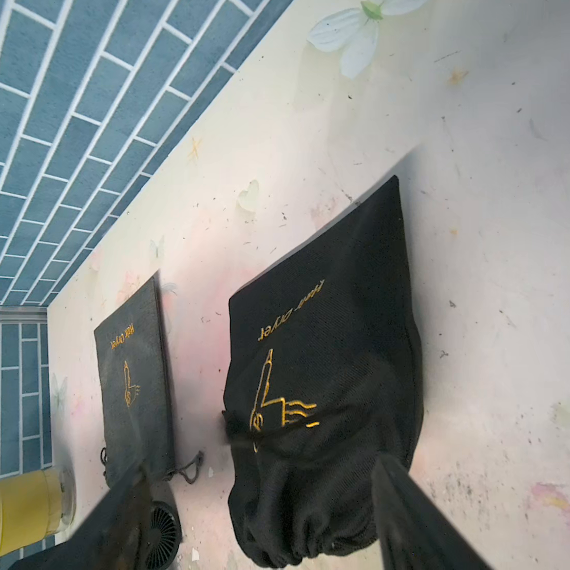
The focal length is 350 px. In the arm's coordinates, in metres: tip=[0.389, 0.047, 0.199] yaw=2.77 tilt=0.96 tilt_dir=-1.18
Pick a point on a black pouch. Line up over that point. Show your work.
Black pouch: pixel (325, 372)
Where the gripper would land: (459, 395)
Gap right in the image ≈ -0.057 m
Gap up in the image ≈ 0.013 m
Image right, in the arm's axes = (cos(yaw), sin(yaw)) = (cos(2.77), sin(2.77)) = (-0.932, 0.363)
Image up, in the arm's axes = (-sin(yaw), cos(yaw)) = (-0.363, -0.932)
Move = gap right × image right + gap up × image up = -0.057 × (-0.932, 0.363) + 0.013 × (-0.363, -0.932) = (0.048, -0.033) m
New position = tip + move = (0.389, 0.047) + (0.048, -0.033) = (0.437, 0.014) m
Length of the move = √(0.048² + (-0.033)²) = 0.058 m
Already lined up (within 0.02 m)? 0.058 ≥ 0.02, so no
